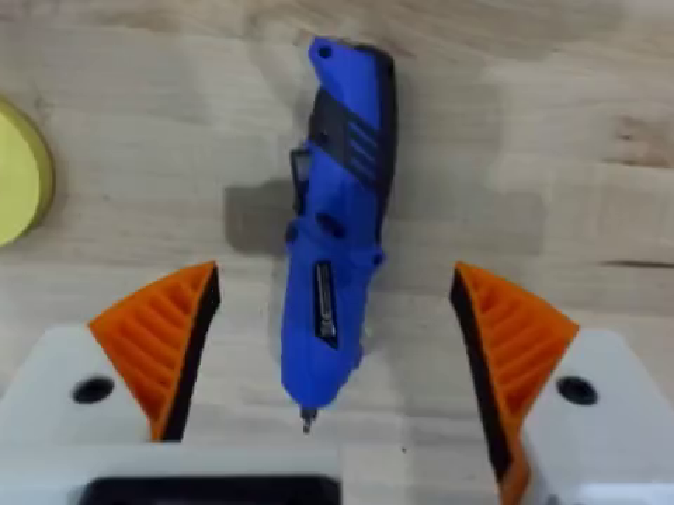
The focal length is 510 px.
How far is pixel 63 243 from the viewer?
30.6cm

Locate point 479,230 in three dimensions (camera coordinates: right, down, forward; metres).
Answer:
(0.086, -0.013, 0.312)

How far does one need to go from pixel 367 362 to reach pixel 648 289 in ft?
0.599

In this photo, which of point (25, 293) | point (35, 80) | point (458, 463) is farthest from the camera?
point (458, 463)

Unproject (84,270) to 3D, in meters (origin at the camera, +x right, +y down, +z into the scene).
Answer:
(-0.156, 0.011, 0.312)

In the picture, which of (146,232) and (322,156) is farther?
(146,232)

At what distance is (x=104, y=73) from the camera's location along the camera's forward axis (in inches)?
10.81

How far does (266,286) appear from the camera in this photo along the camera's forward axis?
32.0 centimetres

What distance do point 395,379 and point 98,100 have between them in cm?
24.9

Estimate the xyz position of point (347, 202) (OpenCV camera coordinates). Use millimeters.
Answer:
(5, -26, 263)

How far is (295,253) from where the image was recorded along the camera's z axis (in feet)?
0.901

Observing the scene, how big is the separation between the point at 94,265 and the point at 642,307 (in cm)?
34.5

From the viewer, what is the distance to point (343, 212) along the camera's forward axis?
0.265 m

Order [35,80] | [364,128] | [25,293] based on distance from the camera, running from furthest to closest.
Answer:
[25,293], [35,80], [364,128]

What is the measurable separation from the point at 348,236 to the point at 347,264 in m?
0.016

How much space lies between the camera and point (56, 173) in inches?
11.47

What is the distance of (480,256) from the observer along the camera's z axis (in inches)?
12.50

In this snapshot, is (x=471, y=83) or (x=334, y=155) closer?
(x=334, y=155)

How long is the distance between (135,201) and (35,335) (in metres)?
0.117

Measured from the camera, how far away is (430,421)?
35.8 centimetres

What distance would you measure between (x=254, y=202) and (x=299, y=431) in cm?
16.5

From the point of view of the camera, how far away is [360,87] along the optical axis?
248 millimetres

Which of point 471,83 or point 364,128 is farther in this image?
point 471,83
